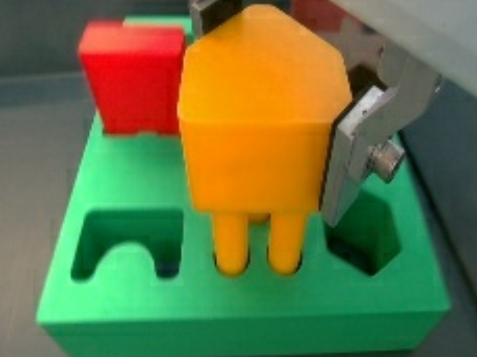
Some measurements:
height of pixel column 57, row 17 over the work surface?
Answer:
Its height is 4.3 centimeters.
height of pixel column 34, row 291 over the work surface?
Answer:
It's 0.0 centimeters up.
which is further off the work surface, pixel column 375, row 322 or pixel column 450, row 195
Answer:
Pixel column 375, row 322 is higher.
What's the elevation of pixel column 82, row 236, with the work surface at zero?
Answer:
It's 4.8 centimeters up.
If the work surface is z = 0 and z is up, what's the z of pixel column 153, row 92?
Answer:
It's 7.8 centimeters up.
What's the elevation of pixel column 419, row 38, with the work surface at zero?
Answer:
Its height is 18.4 centimeters.
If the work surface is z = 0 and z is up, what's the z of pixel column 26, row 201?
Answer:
It's 0.0 centimeters up.
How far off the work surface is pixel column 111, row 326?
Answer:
Its height is 4.4 centimeters.
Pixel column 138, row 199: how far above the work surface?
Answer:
Its height is 5.0 centimeters.
